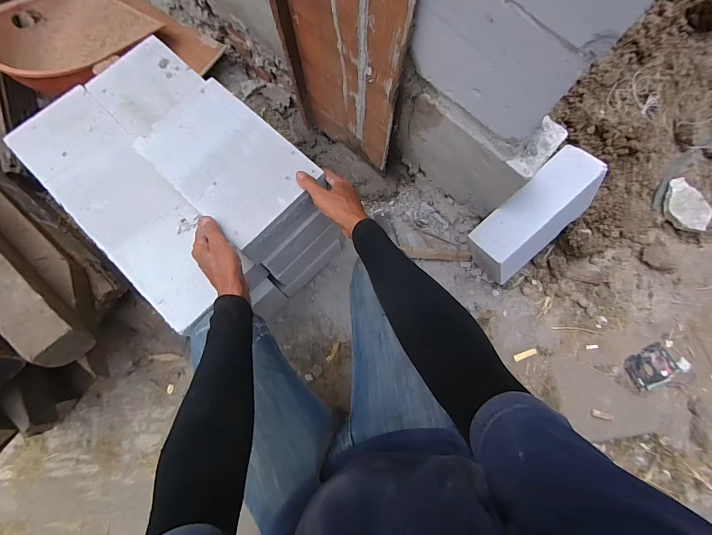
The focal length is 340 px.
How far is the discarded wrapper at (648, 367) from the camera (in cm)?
84.2
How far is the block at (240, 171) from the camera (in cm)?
60.9
